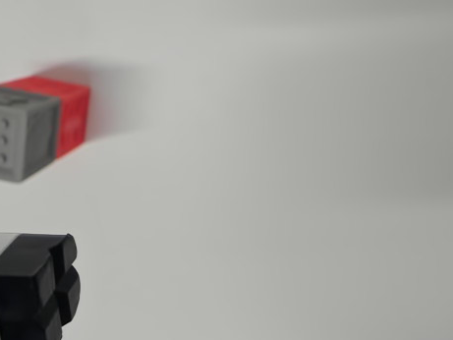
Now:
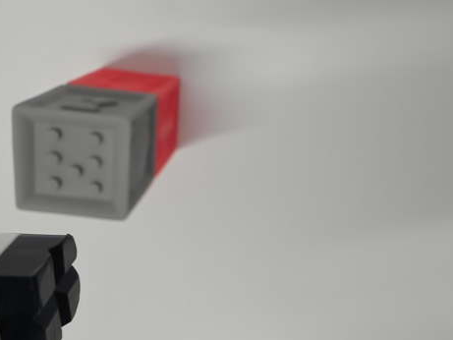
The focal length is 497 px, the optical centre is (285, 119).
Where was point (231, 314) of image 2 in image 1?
[121, 278]
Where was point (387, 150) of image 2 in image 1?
[246, 156]
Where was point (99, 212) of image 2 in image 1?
[3, 176]
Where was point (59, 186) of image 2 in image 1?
out of view
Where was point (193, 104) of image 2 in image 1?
[99, 109]
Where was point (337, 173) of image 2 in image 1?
[208, 170]
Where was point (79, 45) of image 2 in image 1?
[16, 57]
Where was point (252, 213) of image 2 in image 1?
[141, 197]
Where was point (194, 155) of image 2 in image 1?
[98, 148]
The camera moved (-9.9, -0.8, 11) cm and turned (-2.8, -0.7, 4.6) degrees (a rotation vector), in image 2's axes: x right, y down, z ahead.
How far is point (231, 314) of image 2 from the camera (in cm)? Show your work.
Same point in image 1: (121, 278)
Lens distortion: small
With the camera's turn undone = (121, 278) rotated by (2.8, 0.7, -4.6) degrees = (142, 263)
Disparity in x = 142 - 231 = -89 px
Pixels from centre = 142 - 285 = -143 px
Depth = (focal length · move right - pixels from centre · move ahead) / disparity = (497 · (-9.9) - (-143) · 11) / (-89) = (-4920.3 - (-1573)) / (-89) = -3347.3 / (-89) = 37.6 cm
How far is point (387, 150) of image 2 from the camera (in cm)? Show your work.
Same point in image 1: (246, 156)
Lens distortion: small
With the camera's turn undone = (246, 156) rotated by (2.8, 0.7, -4.6) degrees = (254, 134)
Disparity in x = 254 - 387 = -133 px
Pixels from centre = 254 - 285 = -31 px
Depth = (focal length · move right - pixels from centre · move ahead) / disparity = (497 · (-9.9) - (-31) · 11) / (-133) = (-4920.3 - (-341)) / (-133) = -4579.3 / (-133) = 34.4 cm
